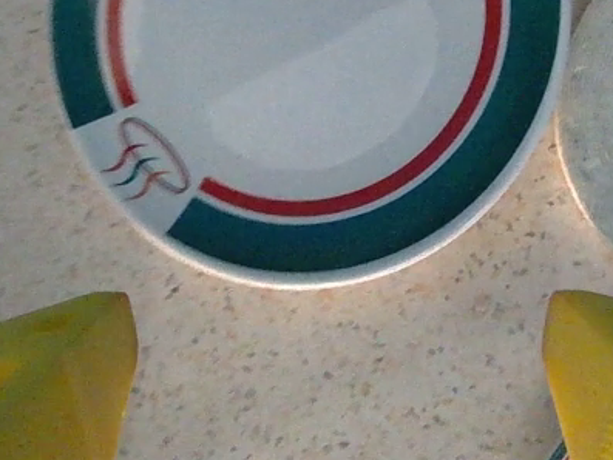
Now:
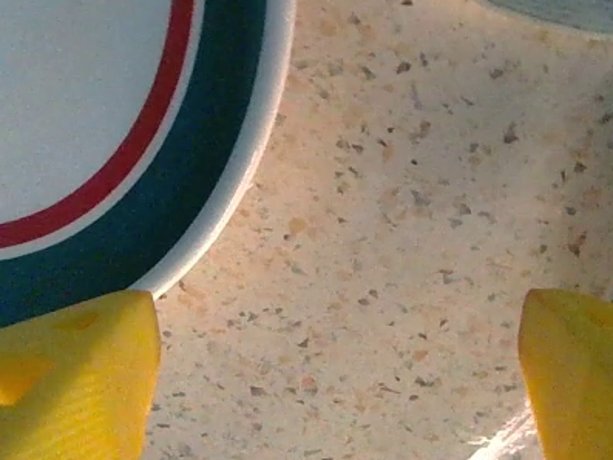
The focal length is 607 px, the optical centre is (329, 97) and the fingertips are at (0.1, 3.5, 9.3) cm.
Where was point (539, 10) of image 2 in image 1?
out of view
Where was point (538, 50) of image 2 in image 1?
[605, 264]
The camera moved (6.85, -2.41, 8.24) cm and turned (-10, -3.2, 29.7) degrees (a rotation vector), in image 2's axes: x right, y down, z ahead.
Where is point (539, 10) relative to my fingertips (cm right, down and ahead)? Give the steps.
Same point in image 1: out of view, so can't triangulate
Estimated depth ≈ 9.9 cm
Right of the camera = (x - centre x) · depth / focal length = (539 - 329) · 9.9 / 607 = 3.4 cm
Down from the camera = (y - centre y) · depth / focal length = (10 - 97) · 9.9 / 607 = -1.4 cm
From the fingertips = (right, down, depth) - fingertips = (3.4, -1.4, 9.9) - (0.1, 3.5, 9.3) = (3.3, -4.9, 0.6) cm
Between the fingers? no
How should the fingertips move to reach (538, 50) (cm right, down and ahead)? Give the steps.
Same point in image 1: (605, 264)
Lens distortion: small
Without the rotation = (605, 264) rotated by (10, 3.2, -29.7) degrees = (663, -6)
Shift in x = 663 - 538 = 125 px
Pixels from centre = 663 - 329 = 334 px
Depth = (focal length · move right - pixels from centre · move ahead) / shift = (607 · 6.85 - 334 · 8.24) / 125 = (4157.95 - 2752.16) / 125 = 1405.79 / 125 = 11.2 cm
Right of the camera = (x - centre x) · depth / focal length = (538 - 329) · 11.2 / 607 = 3.9 cm
Down from the camera = (y - centre y) · depth / focal length = (50 - 97) · 11.2 / 607 = -0.9 cm
From the fingertips = (right, down, depth) - fingertips = (3.9, -0.9, 11.2) - (0.1, 3.5, 9.3) = (3.8, -4.4, 1.9) cm
Between the fingers? no
